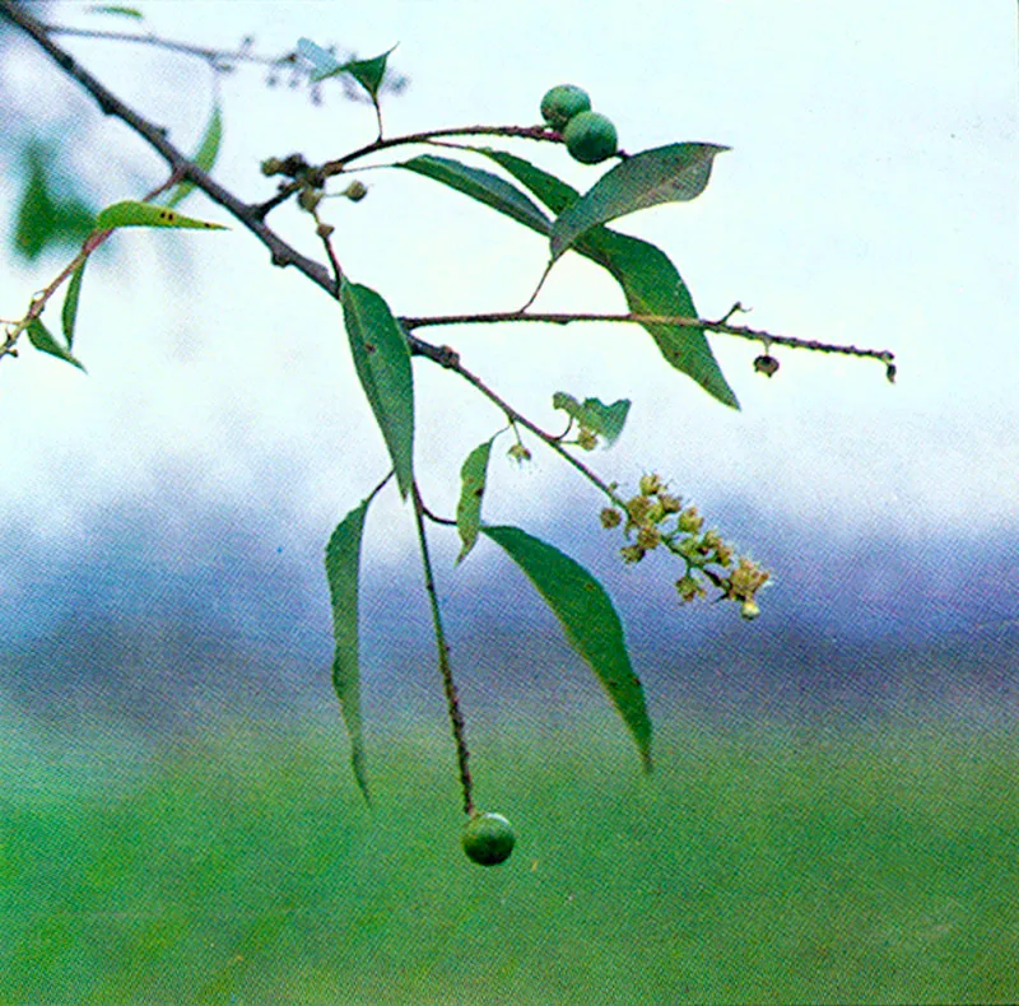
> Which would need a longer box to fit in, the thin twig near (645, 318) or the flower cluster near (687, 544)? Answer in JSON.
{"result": "thin twig"}
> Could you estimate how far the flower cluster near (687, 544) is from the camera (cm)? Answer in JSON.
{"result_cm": 46.9}
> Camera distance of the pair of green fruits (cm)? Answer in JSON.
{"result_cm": 45.9}
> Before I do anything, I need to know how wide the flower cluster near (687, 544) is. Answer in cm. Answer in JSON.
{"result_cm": 1.7}
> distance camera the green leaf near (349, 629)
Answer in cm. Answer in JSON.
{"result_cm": 46.5}
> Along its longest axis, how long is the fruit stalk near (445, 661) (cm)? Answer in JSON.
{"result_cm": 6.9}
